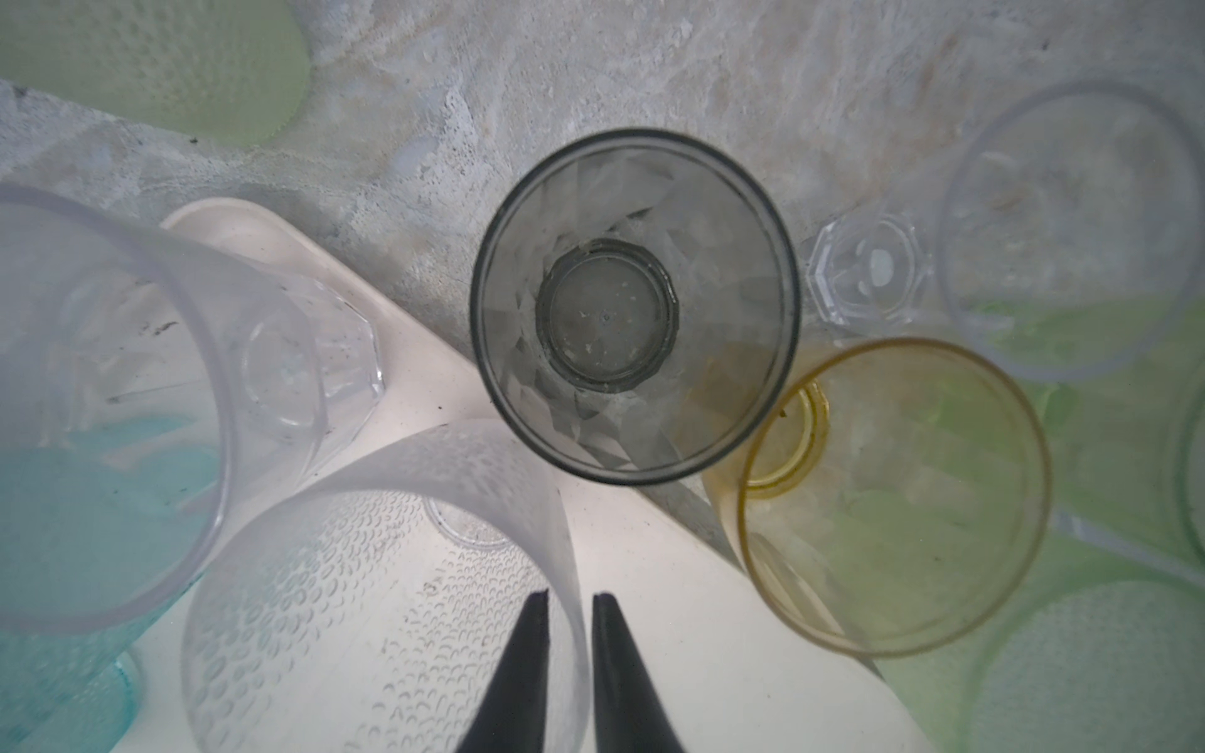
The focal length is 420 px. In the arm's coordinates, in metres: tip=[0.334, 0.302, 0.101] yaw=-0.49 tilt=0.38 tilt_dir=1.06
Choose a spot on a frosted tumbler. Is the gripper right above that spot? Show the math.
Frosted tumbler: at (198, 69)
Where the gripper would land: (564, 484)
Gap right in the picture ≈ -0.102 m
Gap up in the picture ≈ 0.130 m
Picture right, in the arm's axes = (cos(yaw), sin(yaw)) = (cos(-0.49), sin(-0.49)) = (0.882, -0.471)
Picture up, in the arm's axes = (-sin(yaw), cos(yaw)) = (0.471, 0.882)
Move = gap right × picture right + gap up × picture up = -0.102 × (0.882, -0.471) + 0.130 × (0.471, 0.882) = (-0.029, 0.163) m
Goal = tip + move = (0.334, 0.302) + (-0.029, 0.163) = (0.305, 0.465) m
Length of the move = √((-0.029)² + 0.163²) = 0.166 m
Lined up (within 0.02 m)? 0.166 ≥ 0.02, so no
